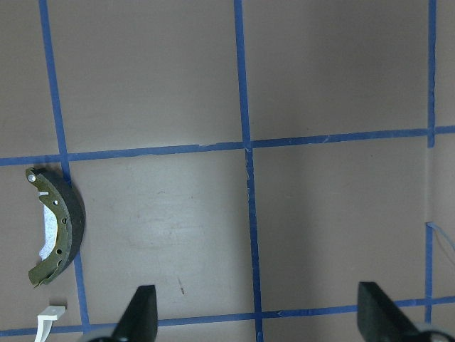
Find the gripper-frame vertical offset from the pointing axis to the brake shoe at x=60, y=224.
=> 3.9 cm down
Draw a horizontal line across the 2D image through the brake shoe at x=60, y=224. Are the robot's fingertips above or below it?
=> below
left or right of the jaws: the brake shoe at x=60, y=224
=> left
